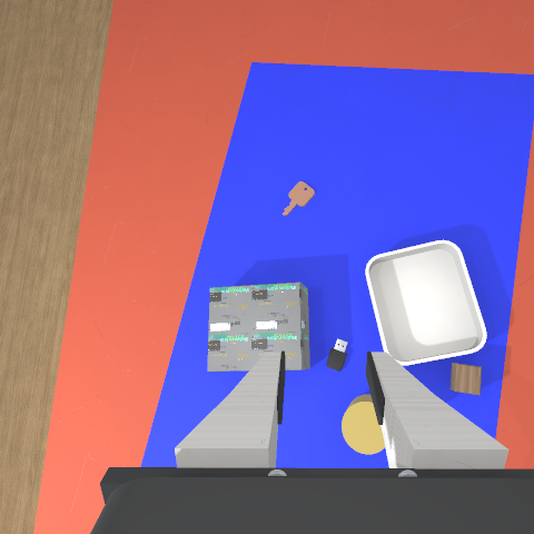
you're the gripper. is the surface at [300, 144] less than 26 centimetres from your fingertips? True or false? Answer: false
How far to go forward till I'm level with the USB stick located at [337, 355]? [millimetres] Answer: about 214 millimetres
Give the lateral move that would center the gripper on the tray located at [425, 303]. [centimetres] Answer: 12 centimetres to the right
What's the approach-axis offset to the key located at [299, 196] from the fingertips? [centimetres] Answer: about 33 centimetres
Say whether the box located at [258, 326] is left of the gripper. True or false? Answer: true
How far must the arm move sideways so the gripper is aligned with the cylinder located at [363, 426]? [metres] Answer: 0.05 metres to the right
